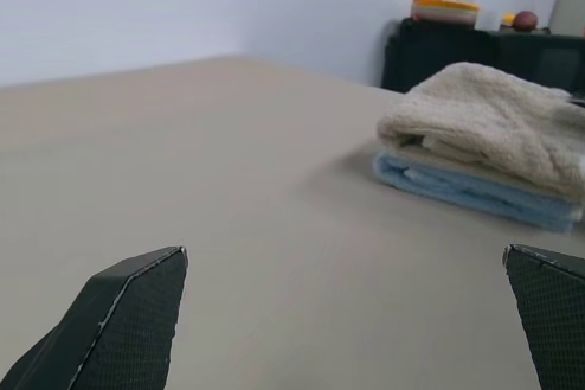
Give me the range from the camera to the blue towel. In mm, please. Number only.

366

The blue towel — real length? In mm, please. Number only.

157

